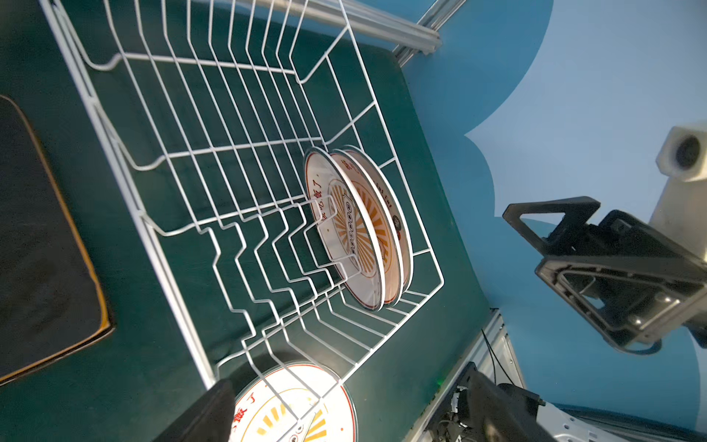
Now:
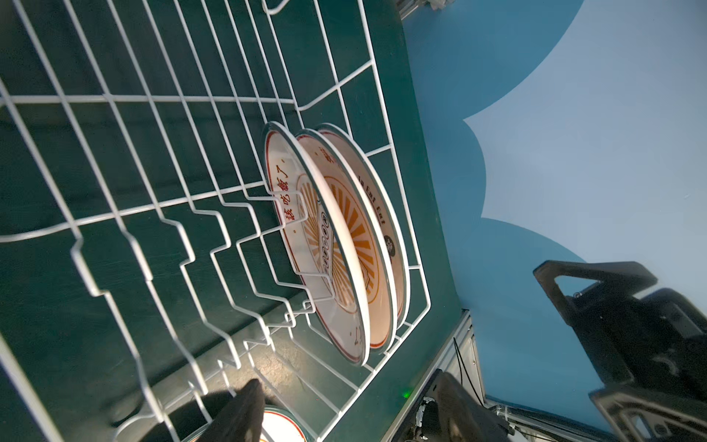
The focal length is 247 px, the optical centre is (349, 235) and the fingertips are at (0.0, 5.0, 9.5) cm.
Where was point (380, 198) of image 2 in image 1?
[387, 190]
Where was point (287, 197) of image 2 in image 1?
[321, 203]
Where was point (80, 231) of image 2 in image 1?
[200, 228]
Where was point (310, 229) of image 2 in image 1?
[339, 222]
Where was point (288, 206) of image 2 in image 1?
[322, 210]
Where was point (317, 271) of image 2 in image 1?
[346, 254]
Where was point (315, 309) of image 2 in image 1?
[348, 284]
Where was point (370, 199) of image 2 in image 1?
[380, 191]
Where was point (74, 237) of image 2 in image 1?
[197, 231]
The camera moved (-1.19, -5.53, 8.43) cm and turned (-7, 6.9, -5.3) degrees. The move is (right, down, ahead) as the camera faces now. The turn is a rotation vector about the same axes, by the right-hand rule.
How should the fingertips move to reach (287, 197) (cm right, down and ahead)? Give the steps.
Same point in image 1: (321, 203)
Lens distortion: small
With the camera's turn undone = (321, 203) rotated by (7, -6.9, 5.3) degrees = (294, 167)
Shift in y = 167 − 197 = -30 px
Pixels from centre = 167 − 235 = -68 px
Depth = (focal length × move down − pixels from centre × move ahead) ÷ shift = (247 × (-5.53) − (-68) × 8.43) ÷ (-30) = (-1365.91 − (-573.24)) ÷ (-30) = -792.67 ÷ (-30) = 26.4 cm
Right of the camera ≈ -6.6 cm
Down from the camera ≈ -3.8 cm
Offset = (right, down, depth) − fingertips = (-6.6, -3.8, 26.4) − (0.0, 5.0, 9.5) = (-6.6, -8.8, 16.9) cm
Between the fingers? no
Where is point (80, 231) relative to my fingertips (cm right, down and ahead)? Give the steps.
Same point in image 1: (200, 228)
Lens distortion: small
With the camera's turn undone = (200, 228) rotated by (7, -6.9, 5.3) degrees = (156, 179)
Shift in x = 156 − 80 = 76 px
Pixels from centre = 156 − 349 = -193 px
Depth = (focal length × move right − pixels from centre × move ahead) ÷ shift = (247 × (-1.19) − (-193) × 8.43) ÷ 76 = (-293.93 − (-1626.99)) ÷ 76 = 1333.06 ÷ 76 = 17.5 cm
Right of the camera = (x − centre x) × depth ÷ focal length = (80 − 349) × 17.5 ÷ 247 = -19.1 cm
Down from the camera = (y − centre y) × depth ÷ focal length = (231 − 235) × 17.5 ÷ 247 = -0.3 cm
Offset = (right, down, depth) − fingertips = (-19.1, -0.3, 17.5) − (0.0, 5.0, 9.5) = (-19.1, -5.3, 8.0) cm
Between the fingers? no
